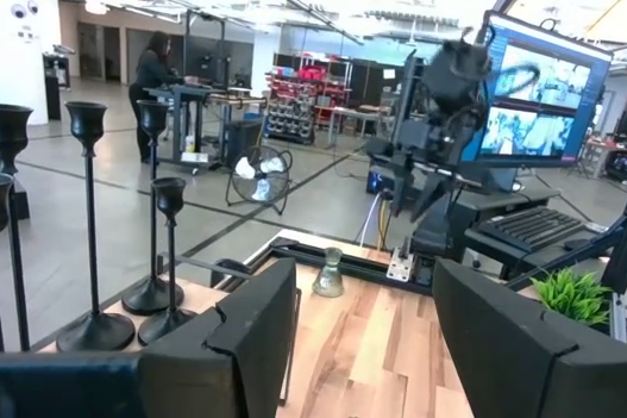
Operator: Current distance from fingertips to the tall black holder at x=102, y=332, in mm?
Robot: 352 millimetres, roughly.
